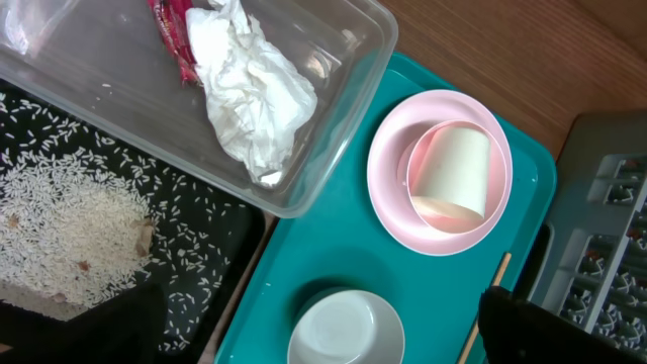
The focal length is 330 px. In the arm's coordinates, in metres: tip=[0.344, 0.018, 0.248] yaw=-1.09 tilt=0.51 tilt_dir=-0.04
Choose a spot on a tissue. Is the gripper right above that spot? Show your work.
Tissue: at (261, 97)
Going straight down, the gripper lands at: (258, 210)
Offset right in the picture ≈ -0.001 m
Offset up in the picture ≈ 0.106 m
Picture right, in the arm's axes = (cos(yaw), sin(yaw)) = (cos(-1.09), sin(-1.09)) = (0.462, -0.887)
Picture up, in the arm's axes = (-sin(yaw), cos(yaw)) = (0.887, 0.462)
Move = offset right × picture right + offset up × picture up = -0.001 × (0.462, -0.887) + 0.106 × (0.887, 0.462) = (0.094, 0.050) m
New position = tip + move = (0.344, 0.018) + (0.094, 0.050) = (0.438, 0.068) m
Length of the move = √(0.094² + 0.050²) = 0.106 m
Lined up (within 0.02 m)? 0.106 ≥ 0.02, so no
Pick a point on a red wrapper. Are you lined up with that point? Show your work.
Red wrapper: at (176, 24)
Going straight down, the gripper lands at: (258, 210)
Offset right in the picture ≈ -0.073 m
Offset up in the picture ≈ 0.163 m
Picture right, in the arm's axes = (cos(yaw), sin(yaw)) = (cos(-1.09), sin(-1.09)) = (0.462, -0.887)
Picture up, in the arm's axes = (-sin(yaw), cos(yaw)) = (0.887, 0.462)
Move = offset right × picture right + offset up × picture up = -0.073 × (0.462, -0.887) + 0.163 × (0.887, 0.462) = (0.111, 0.140) m
New position = tip + move = (0.344, 0.018) + (0.111, 0.140) = (0.455, 0.158) m
Length of the move = √(0.111² + 0.140²) = 0.179 m
Lined up (within 0.02 m)? 0.179 ≥ 0.02, so no
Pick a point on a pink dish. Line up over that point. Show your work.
Pink dish: at (435, 106)
Going straight down, the gripper lands at: (258, 210)
Offset right in the picture ≈ 0.198 m
Offset up in the picture ≈ 0.118 m
Picture right, in the arm's axes = (cos(yaw), sin(yaw)) = (cos(-1.09), sin(-1.09)) = (0.462, -0.887)
Picture up, in the arm's axes = (-sin(yaw), cos(yaw)) = (0.887, 0.462)
Move = offset right × picture right + offset up × picture up = 0.198 × (0.462, -0.887) + 0.118 × (0.887, 0.462) = (0.196, -0.121) m
New position = tip + move = (0.344, 0.018) + (0.196, -0.121) = (0.540, -0.103) m
Length of the move = √(0.196² + (-0.121)²) = 0.230 m
Lined up to begin with (within 0.02 m)? 0.230 ≥ 0.02, so no
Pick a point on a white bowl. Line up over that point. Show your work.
White bowl: at (349, 332)
Going straight down, the gripper lands at: (258, 210)
Offset right in the picture ≈ 0.100 m
Offset up in the picture ≈ -0.139 m
Picture right, in the arm's axes = (cos(yaw), sin(yaw)) = (cos(-1.09), sin(-1.09)) = (0.462, -0.887)
Picture up, in the arm's axes = (-sin(yaw), cos(yaw)) = (0.887, 0.462)
Move = offset right × picture right + offset up × picture up = 0.100 × (0.462, -0.887) + (-0.139) × (0.887, 0.462) = (-0.077, -0.153) m
New position = tip + move = (0.344, 0.018) + (-0.077, -0.153) = (0.267, -0.135) m
Length of the move = √((-0.077)² + (-0.153)²) = 0.171 m
Lined up to begin with (within 0.02 m)? 0.171 ≥ 0.02, so no
